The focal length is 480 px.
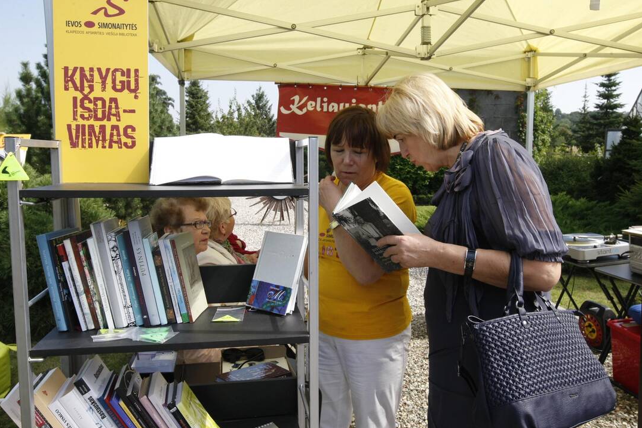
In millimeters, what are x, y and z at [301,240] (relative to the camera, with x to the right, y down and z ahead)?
(-61, 86, 1551)

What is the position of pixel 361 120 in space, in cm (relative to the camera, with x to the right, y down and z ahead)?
(15, -35, 181)

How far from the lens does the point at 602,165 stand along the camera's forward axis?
8.40 metres

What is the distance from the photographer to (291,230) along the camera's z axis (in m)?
8.26

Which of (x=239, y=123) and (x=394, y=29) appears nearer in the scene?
(x=394, y=29)

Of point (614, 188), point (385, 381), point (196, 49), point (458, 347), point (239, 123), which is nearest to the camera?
point (458, 347)

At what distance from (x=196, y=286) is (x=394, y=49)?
3.08 m

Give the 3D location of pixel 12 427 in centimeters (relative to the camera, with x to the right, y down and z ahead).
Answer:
(-188, 130, 293)

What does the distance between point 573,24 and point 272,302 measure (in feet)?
13.0

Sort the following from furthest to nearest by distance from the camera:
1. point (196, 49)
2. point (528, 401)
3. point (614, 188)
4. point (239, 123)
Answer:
point (239, 123) → point (614, 188) → point (196, 49) → point (528, 401)

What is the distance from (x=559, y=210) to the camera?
7415mm

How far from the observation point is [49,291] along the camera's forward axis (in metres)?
1.35

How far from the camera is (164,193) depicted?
1240 millimetres

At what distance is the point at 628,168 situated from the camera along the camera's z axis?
25.6 feet

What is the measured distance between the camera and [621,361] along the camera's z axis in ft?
11.1

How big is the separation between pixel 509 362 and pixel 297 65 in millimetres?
4150

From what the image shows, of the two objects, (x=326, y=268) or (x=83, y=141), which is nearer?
(x=83, y=141)

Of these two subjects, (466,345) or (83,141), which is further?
(83,141)

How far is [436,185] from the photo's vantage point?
565 inches

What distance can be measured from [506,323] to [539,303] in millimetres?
170

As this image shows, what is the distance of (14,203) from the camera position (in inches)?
48.1

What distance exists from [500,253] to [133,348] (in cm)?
98

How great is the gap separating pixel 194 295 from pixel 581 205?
741 cm
